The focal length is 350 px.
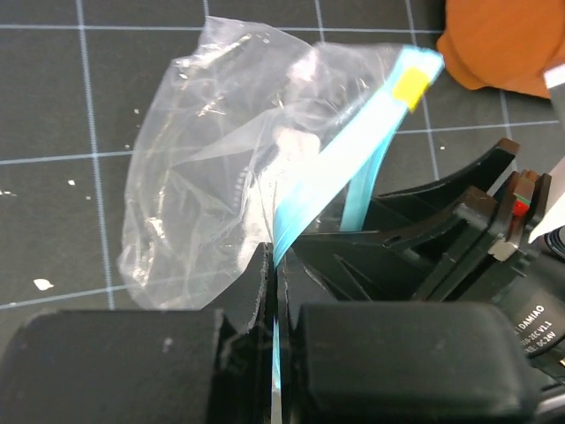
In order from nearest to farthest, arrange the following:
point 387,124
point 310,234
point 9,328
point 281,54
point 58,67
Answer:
1. point 387,124
2. point 310,234
3. point 9,328
4. point 58,67
5. point 281,54

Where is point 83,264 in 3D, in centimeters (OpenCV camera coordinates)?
(-15.6, 3.9, 26.8)

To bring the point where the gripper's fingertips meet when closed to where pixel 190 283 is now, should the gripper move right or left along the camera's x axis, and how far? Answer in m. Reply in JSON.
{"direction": "left", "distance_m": 0.073}

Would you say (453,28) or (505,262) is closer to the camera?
(505,262)

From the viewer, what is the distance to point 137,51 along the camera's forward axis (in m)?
0.292

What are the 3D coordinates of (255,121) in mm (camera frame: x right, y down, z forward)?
(-25, -84, 316)

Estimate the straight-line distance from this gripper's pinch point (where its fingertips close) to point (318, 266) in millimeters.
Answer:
65

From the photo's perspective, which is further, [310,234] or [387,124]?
[310,234]

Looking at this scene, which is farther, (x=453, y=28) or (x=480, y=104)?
(x=480, y=104)

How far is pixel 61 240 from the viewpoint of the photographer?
26.6cm

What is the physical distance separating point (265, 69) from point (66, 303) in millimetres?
259

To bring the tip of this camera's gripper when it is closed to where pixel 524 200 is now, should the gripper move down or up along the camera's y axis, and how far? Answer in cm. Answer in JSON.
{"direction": "up", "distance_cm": 2.4}

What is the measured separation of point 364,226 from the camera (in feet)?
0.705

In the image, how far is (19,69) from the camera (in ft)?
0.882

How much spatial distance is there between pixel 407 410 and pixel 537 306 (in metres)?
0.158

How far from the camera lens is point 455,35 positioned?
33.0 centimetres

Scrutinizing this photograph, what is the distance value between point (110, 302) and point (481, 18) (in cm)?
39.3

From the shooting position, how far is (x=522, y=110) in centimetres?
39.0

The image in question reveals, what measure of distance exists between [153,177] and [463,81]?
32.8cm

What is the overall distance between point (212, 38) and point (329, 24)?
0.384 ft

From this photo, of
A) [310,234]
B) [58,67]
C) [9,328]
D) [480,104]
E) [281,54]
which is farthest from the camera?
[480,104]

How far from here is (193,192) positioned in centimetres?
29.5

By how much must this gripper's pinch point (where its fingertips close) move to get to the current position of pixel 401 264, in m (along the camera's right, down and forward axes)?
(0.059, 0.006, 0.015)

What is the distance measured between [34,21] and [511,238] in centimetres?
35.9

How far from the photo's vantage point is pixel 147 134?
28.9cm

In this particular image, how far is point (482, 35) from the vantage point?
30.7 centimetres

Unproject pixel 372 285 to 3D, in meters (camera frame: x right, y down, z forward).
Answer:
(0.048, 0.038, 0.185)
